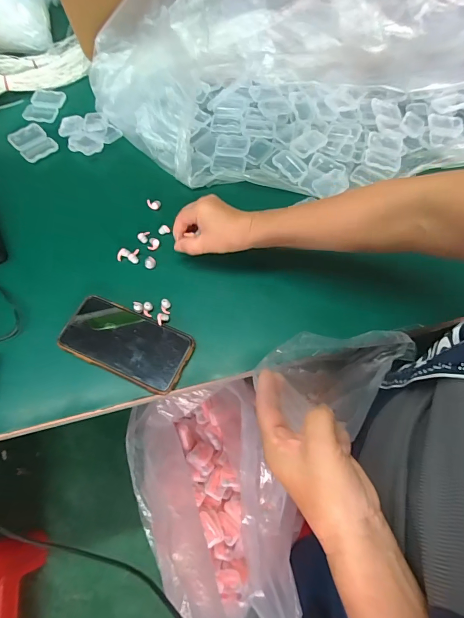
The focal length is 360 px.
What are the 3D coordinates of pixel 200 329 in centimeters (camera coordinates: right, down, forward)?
(-4.0, 2.6, 46.8)

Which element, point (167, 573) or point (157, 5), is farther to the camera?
point (157, 5)

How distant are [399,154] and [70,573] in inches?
47.26

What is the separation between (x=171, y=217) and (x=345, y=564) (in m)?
0.470

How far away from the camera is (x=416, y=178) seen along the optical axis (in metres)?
0.355

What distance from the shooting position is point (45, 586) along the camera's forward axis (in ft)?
2.950

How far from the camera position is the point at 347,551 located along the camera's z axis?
0.235 meters

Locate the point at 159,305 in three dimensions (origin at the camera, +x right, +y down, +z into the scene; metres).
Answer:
(-0.096, -0.004, 0.478)

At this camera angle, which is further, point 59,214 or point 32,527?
point 32,527

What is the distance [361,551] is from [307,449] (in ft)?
0.224

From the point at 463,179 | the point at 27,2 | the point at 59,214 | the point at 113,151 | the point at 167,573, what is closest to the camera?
the point at 463,179

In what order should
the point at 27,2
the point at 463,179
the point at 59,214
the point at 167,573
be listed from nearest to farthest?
the point at 463,179, the point at 167,573, the point at 59,214, the point at 27,2

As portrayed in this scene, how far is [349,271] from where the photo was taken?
52.0cm

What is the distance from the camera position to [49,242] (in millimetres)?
515

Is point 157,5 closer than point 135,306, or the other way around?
point 135,306

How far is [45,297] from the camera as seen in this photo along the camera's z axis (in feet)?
1.574

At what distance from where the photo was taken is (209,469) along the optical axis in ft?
2.296

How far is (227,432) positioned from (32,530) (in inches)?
25.24

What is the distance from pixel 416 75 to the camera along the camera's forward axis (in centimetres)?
63.4

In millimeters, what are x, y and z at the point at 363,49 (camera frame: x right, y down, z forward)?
(237, -466, 654)

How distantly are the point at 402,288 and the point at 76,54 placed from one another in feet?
2.442

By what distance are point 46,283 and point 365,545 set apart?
0.460 meters

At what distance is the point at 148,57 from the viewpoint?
23.29 inches
